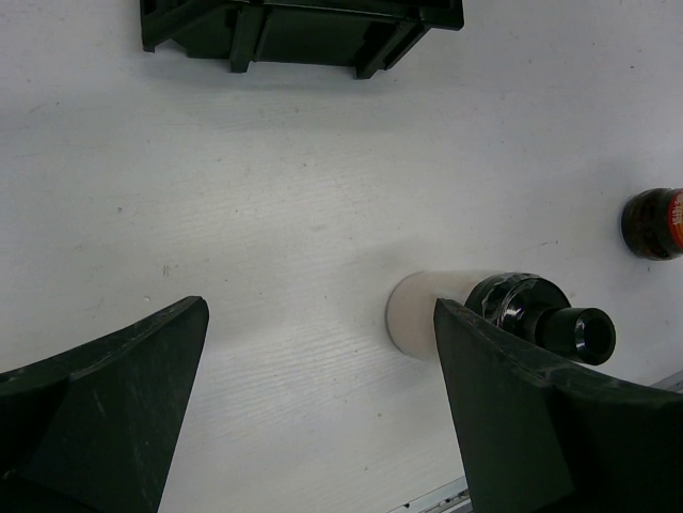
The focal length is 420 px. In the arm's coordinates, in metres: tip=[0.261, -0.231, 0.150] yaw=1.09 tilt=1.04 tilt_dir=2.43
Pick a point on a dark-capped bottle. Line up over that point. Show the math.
Dark-capped bottle: at (653, 214)
Going straight down, the gripper lands at: (252, 306)
Offset right in the image ≈ 0.335 m
Offset up in the image ≈ 0.079 m
Image right, in the arm's axes = (cos(yaw), sin(yaw)) = (cos(1.09), sin(1.09)) = (0.462, 0.887)
Image up, in the arm's axes = (-sin(yaw), cos(yaw)) = (-0.887, 0.462)
Move = offset right × image right + offset up × image up = 0.335 × (0.462, 0.887) + 0.079 × (-0.887, 0.462) = (0.085, 0.334) m
Target = tip + move = (0.261, -0.231) + (0.085, 0.334) = (0.346, 0.103) m
Distance to move = √(0.085² + 0.334²) = 0.345 m
Lined up already (within 0.02 m)? 0.345 ≥ 0.02, so no
